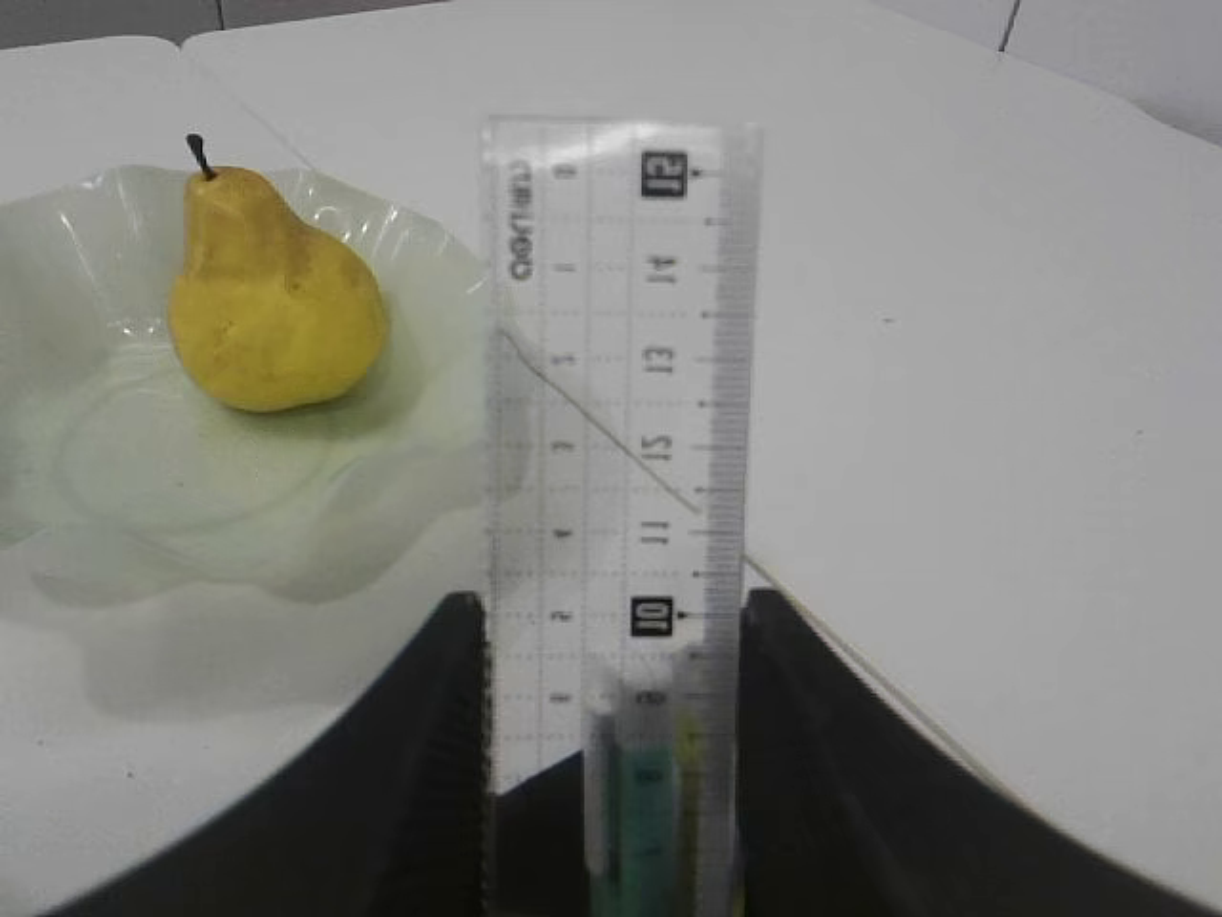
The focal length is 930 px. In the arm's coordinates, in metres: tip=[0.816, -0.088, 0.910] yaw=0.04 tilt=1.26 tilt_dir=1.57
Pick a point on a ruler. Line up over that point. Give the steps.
Ruler: at (621, 224)
Where the gripper would land: (605, 619)
Gap right in the picture ≈ -0.004 m
Gap up in the picture ≈ 0.018 m
Picture right, in the arm's axes = (cos(yaw), sin(yaw)) = (cos(0.04), sin(0.04)) = (0.999, 0.040)
Picture up, in the arm's axes = (-sin(yaw), cos(yaw)) = (-0.040, 0.999)
Move = gap right × picture right + gap up × picture up = -0.004 × (0.999, 0.040) + 0.018 × (-0.040, 0.999) = (-0.005, 0.018) m
Target = tip + move = (0.816, -0.088) + (-0.005, 0.018) = (0.811, -0.070) m
Distance to move = √((-0.005)² + 0.018²) = 0.019 m
Lined up already (within 0.02 m)? 0.019 < 0.02, so yes
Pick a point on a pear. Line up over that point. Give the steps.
Pear: at (277, 314)
Where the gripper would land: (605, 619)
Gap right in the picture ≈ -0.095 m
Gap up in the picture ≈ 0.192 m
Picture right, in the arm's axes = (cos(yaw), sin(yaw)) = (cos(0.04), sin(0.04)) = (0.999, 0.040)
Picture up, in the arm's axes = (-sin(yaw), cos(yaw)) = (-0.040, 0.999)
Move = gap right × picture right + gap up × picture up = -0.095 × (0.999, 0.040) + 0.192 × (-0.040, 0.999) = (-0.103, 0.188) m
Target = tip + move = (0.816, -0.088) + (-0.103, 0.188) = (0.713, 0.100) m
Distance to move = √((-0.103)² + 0.188²) = 0.214 m
Lined up already (within 0.02 m)? 0.214 ≥ 0.02, so no
